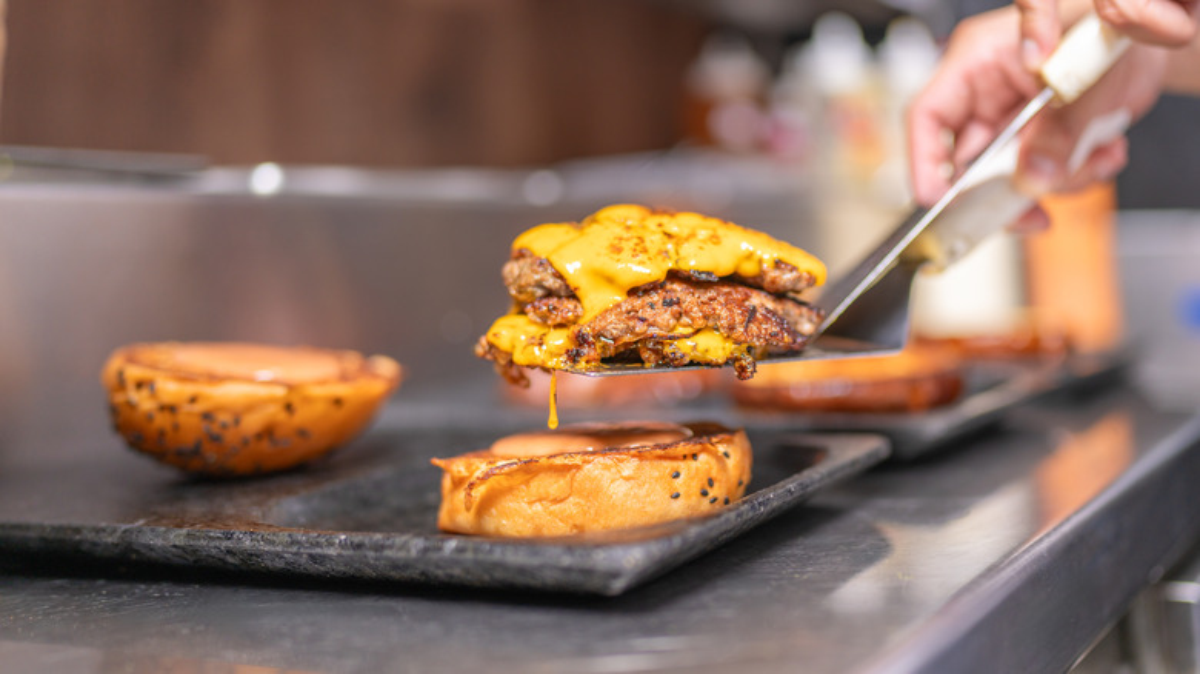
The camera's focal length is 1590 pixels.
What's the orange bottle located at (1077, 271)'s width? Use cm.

Probably around 7.1 centimetres.

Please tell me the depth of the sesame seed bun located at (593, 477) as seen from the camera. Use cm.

The sesame seed bun located at (593, 477) sits about 48.1 centimetres away.

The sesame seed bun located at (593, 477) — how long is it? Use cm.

I make the sesame seed bun located at (593, 477) about 9.5 centimetres.

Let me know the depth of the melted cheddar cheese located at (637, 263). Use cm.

The camera is 49.4 centimetres from the melted cheddar cheese located at (637, 263).

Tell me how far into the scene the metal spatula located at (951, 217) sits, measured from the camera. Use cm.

Maybe 59.2 centimetres.

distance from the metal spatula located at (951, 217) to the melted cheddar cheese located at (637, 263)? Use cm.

Straight line: 15.6 centimetres.

